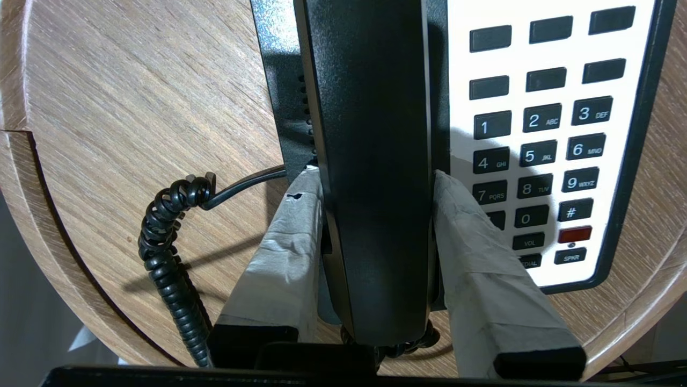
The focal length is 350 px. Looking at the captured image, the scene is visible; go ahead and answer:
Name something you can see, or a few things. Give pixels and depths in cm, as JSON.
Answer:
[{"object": "keys", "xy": [542, 151], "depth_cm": 13.4}, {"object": "phone handset", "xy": [370, 135], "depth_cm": 12.2}]

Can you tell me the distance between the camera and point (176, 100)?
0.593ft

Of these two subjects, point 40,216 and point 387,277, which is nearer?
point 387,277

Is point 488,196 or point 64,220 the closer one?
point 488,196

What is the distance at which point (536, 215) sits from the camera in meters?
0.149

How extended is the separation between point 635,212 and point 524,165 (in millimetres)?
113

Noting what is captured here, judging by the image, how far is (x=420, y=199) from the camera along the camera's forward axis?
0.432ft

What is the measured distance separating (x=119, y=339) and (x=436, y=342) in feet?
0.668

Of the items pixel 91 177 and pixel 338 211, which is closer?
pixel 338 211

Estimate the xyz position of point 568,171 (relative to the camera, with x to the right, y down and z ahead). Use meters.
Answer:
(0.090, -0.011, 0.139)

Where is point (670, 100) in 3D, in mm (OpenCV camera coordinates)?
(164, -49, 174)

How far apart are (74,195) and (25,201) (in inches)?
0.91

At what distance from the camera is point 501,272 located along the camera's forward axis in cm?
9.5

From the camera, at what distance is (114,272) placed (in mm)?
210

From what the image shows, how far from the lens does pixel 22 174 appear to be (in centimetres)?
18.4

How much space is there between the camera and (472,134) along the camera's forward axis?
13.1cm

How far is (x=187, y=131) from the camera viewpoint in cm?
18.7
